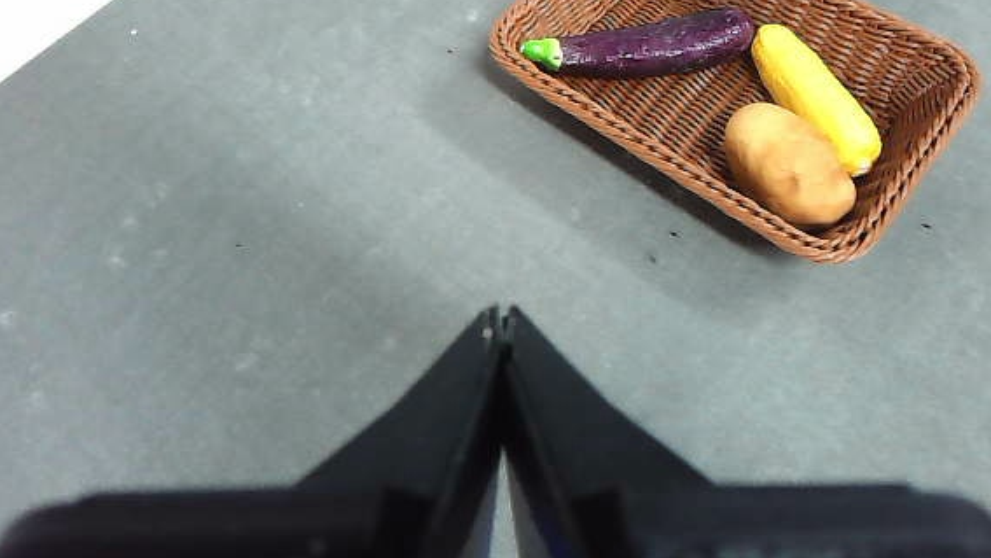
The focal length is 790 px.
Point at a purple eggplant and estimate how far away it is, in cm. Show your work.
Pixel: (706, 39)
Edges: (541, 67), (753, 31)
Apparent size = sqrt((753 - 541)^2 + (67 - 31)^2) = 215 px
Physical size: about 16.0 cm
Distance from the camera = focal length * physical size / apparent size = 790 * 16.0 / 215 = 58.8 cm
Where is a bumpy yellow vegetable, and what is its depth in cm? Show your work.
Pixel: (799, 83)
Edges: (798, 114), (835, 77)
Apparent size = sqrt((835 - 798)^2 + (114 - 77)^2) = 52 px
Physical size: about 3.8 cm
Distance from the camera = focal length * physical size / apparent size = 790 * 3.8 / 52 = 57.7 cm
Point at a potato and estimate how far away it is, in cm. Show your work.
Pixel: (785, 163)
Edges: (728, 126), (850, 207)
Apparent size = sqrt((850 - 728)^2 + (207 - 126)^2) = 146 px
Physical size: about 9.2 cm
Distance from the camera = focal length * physical size / apparent size = 790 * 9.2 / 146 = 49.8 cm
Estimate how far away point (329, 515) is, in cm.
5.5
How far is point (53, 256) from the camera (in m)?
0.591
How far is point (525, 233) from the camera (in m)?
0.560
